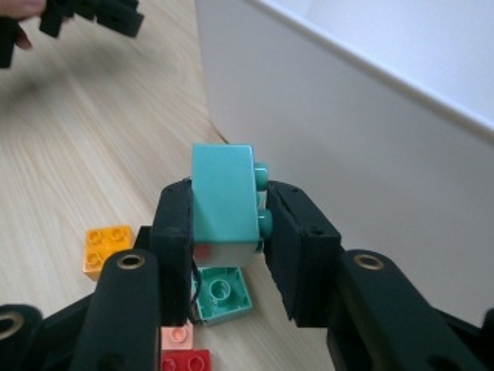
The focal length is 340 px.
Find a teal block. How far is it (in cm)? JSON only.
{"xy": [224, 303], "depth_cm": 21.2}
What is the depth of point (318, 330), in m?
0.209
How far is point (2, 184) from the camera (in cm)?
29.2
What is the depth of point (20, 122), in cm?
33.3
